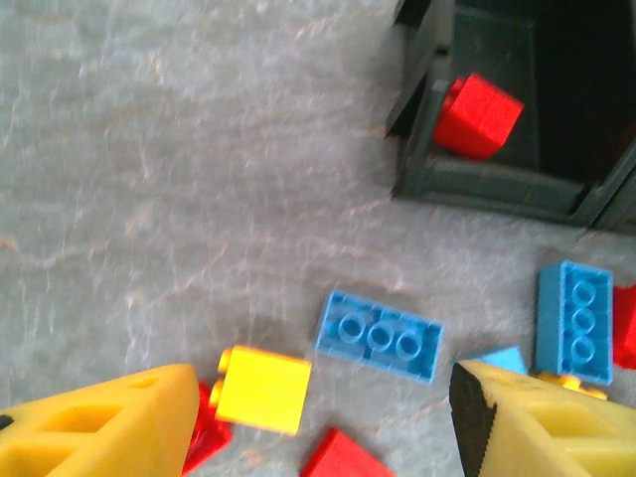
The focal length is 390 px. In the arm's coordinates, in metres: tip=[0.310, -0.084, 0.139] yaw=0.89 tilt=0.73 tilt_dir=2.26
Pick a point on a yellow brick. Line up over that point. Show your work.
Yellow brick: at (261, 393)
Where the gripper would land: (284, 365)
Error right in the picture ≈ -0.011 m
Error up in the picture ≈ -0.012 m
Picture right, in the arm's axes = (cos(yaw), sin(yaw)) = (cos(0.89), sin(0.89)) = (0.629, 0.777)
Picture up, in the arm's axes = (-sin(yaw), cos(yaw)) = (-0.777, 0.629)
Move = error right · picture right + error up · picture up = -0.011 · (0.629, 0.777) + (-0.012) · (-0.777, 0.629) = (0.002, -0.016) m
New position = tip + move = (0.310, -0.084) + (0.002, -0.016) = (0.312, -0.100) m
Length of the move = √(0.002² + (-0.016)²) = 0.016 m
Lined up before the move (within 0.02 m)? 0.016 < 0.02, so yes
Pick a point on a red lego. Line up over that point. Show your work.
Red lego: at (480, 114)
Where the gripper would land: (284, 365)
Error right in the picture ≈ 0.114 m
Error up in the picture ≈ 0.141 m
Picture right, in the arm's axes = (cos(yaw), sin(yaw)) = (cos(0.89), sin(0.89)) = (0.629, 0.777)
Picture up, in the arm's axes = (-sin(yaw), cos(yaw)) = (-0.777, 0.629)
Move = error right · picture right + error up · picture up = 0.114 · (0.629, 0.777) + 0.141 · (-0.777, 0.629) = (-0.038, 0.177) m
New position = tip + move = (0.310, -0.084) + (-0.038, 0.177) = (0.272, 0.093) m
Length of the move = √((-0.038)² + 0.177²) = 0.181 m
Lined up before the move (within 0.02 m)? 0.181 ≥ 0.02, so no
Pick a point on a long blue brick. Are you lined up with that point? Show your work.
Long blue brick: at (361, 330)
Where the gripper would land: (284, 365)
Error right in the picture ≈ 0.040 m
Error up in the picture ≈ 0.017 m
Picture right, in the arm's axes = (cos(yaw), sin(yaw)) = (cos(0.89), sin(0.89)) = (0.629, 0.777)
Picture up, in the arm's axes = (-sin(yaw), cos(yaw)) = (-0.777, 0.629)
Move = error right · picture right + error up · picture up = 0.040 · (0.629, 0.777) + 0.017 · (-0.777, 0.629) = (0.012, 0.042) m
New position = tip + move = (0.310, -0.084) + (0.012, 0.042) = (0.322, -0.042) m
Length of the move = √(0.012² + 0.042²) = 0.044 m
Lined up (within 0.02 m)? 0.044 ≥ 0.02, so no
